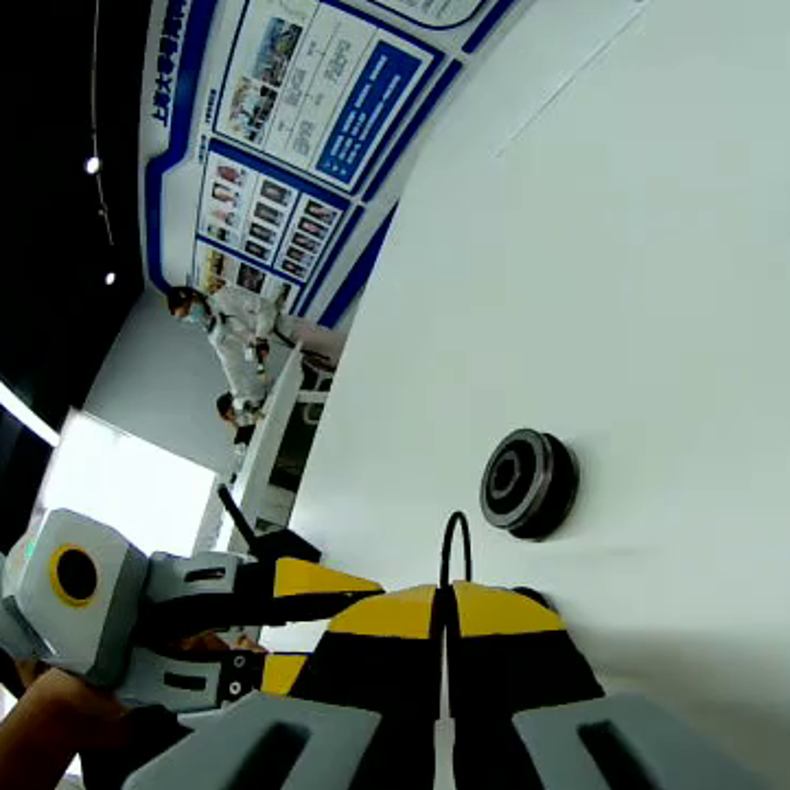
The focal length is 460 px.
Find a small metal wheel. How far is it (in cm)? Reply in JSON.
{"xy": [530, 475], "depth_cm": 17.1}
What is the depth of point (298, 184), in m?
2.699
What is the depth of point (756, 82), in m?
0.147
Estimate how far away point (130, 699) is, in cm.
12.9
